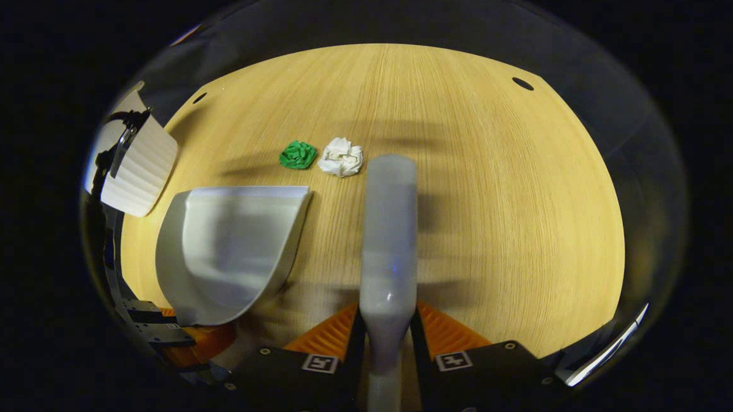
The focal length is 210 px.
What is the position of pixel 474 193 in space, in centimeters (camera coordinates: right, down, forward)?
(9.6, -1.4, 16.2)

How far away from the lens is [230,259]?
0.560 feet

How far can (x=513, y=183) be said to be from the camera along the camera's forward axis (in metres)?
0.162

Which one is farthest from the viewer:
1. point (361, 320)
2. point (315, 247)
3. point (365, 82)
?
point (365, 82)

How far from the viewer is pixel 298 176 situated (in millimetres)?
190

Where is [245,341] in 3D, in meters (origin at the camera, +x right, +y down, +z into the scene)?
(-0.130, 0.154, 0.135)

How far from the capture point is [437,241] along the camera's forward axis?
0.503 ft

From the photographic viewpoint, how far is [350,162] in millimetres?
174

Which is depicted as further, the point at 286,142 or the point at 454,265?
the point at 286,142

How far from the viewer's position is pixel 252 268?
166 millimetres

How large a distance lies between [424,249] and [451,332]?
0.256ft

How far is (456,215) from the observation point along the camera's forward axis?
158 millimetres

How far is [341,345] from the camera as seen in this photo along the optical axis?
0.084m

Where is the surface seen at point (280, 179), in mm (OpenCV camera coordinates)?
(-87, -31, 192)

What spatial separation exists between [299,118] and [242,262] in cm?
19.3

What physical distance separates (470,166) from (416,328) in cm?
16.3

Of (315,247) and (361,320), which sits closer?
(361,320)

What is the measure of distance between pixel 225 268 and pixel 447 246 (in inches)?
8.70

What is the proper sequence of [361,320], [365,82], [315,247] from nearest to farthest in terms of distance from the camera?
[361,320] < [315,247] < [365,82]

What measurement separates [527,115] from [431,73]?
16.3 cm

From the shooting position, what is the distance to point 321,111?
0.710 feet

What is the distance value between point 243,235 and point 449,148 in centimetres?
23.0

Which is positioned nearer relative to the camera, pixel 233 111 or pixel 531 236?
pixel 531 236
